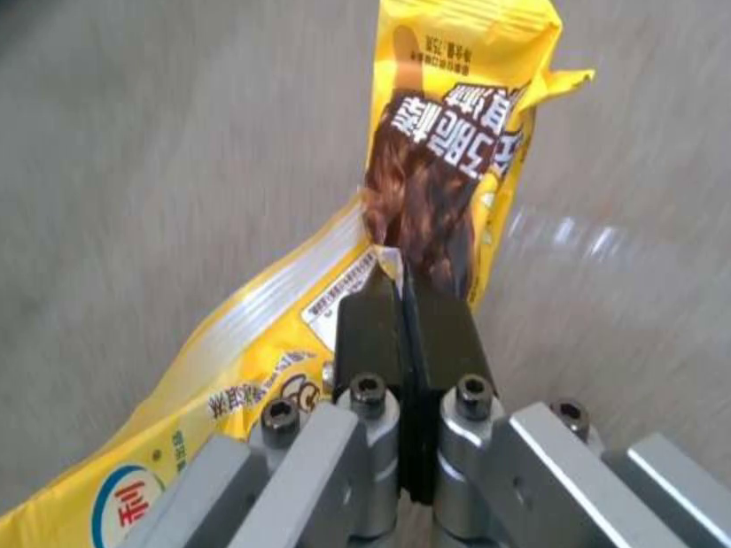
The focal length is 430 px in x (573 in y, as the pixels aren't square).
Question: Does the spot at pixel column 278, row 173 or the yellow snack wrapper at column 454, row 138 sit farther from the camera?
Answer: the spot at pixel column 278, row 173

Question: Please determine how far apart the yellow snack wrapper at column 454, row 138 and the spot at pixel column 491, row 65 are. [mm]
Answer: approx 22 millimetres

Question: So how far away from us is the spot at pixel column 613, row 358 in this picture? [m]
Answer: About 0.179 metres from the camera.

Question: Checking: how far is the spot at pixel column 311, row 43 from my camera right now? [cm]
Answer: Roughly 35.5 centimetres from the viewpoint.

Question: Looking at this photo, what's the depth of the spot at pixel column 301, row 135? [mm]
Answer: The depth is 288 millimetres.

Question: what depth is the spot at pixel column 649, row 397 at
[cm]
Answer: Estimated at 16.9 centimetres.

